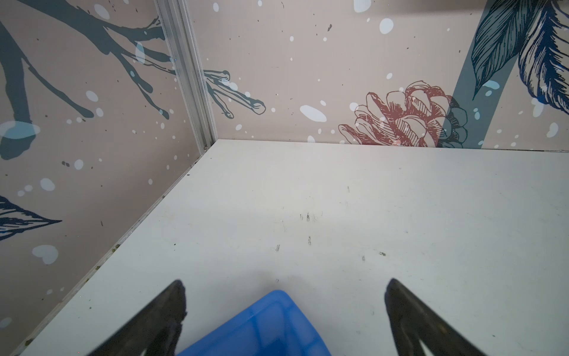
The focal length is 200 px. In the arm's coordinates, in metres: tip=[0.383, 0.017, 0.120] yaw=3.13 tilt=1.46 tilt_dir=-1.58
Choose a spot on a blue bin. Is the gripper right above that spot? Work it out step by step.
Blue bin: at (271, 329)
Spot straight below the gripper: (285, 346)
Error right in the picture ≈ -0.009 m
Error up in the picture ≈ 0.012 m
Picture right, in the arm's axes = (cos(yaw), sin(yaw)) = (cos(3.13), sin(3.13)) = (-1.000, 0.012)
Picture up, in the arm's axes = (-sin(yaw), cos(yaw)) = (-0.012, -1.000)
Move = error right * picture right + error up * picture up = -0.009 * (-1.000, 0.012) + 0.012 * (-0.012, -1.000) = (0.009, -0.012) m
Goal = tip + move = (0.383, 0.017) + (0.009, -0.012) = (0.392, 0.005) m
Distance to move = sqrt(0.009^2 + (-0.012)^2) = 0.015 m
Lined up (within 0.02 m)? 0.015 < 0.02, so yes
